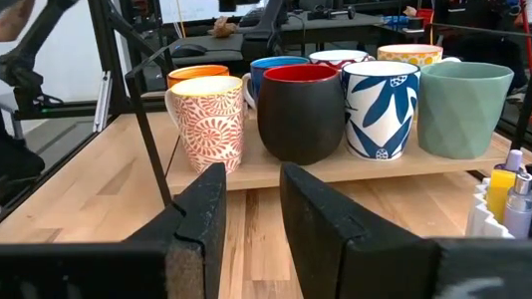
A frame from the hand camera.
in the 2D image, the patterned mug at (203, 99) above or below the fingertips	Above.
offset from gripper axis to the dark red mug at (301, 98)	6.9cm right, 4.3cm down.
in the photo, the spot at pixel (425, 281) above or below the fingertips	Below.
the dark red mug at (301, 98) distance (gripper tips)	24.9cm.
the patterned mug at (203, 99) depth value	33.8cm.
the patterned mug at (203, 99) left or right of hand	Left.
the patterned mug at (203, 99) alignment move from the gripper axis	3.4cm left, 4.2cm down.
